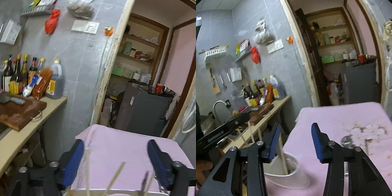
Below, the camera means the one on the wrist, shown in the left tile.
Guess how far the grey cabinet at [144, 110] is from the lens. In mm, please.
The grey cabinet at [144, 110] sits about 1164 millimeters away.
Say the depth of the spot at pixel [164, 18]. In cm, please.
150.2 centimeters, roughly.
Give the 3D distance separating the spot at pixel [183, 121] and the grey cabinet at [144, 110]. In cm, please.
Just about 46.2 centimeters.
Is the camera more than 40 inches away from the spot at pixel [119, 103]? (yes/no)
yes
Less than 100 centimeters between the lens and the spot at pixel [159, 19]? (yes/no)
no
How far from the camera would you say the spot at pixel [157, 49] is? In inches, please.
The camera is 70.5 inches from the spot at pixel [157, 49].
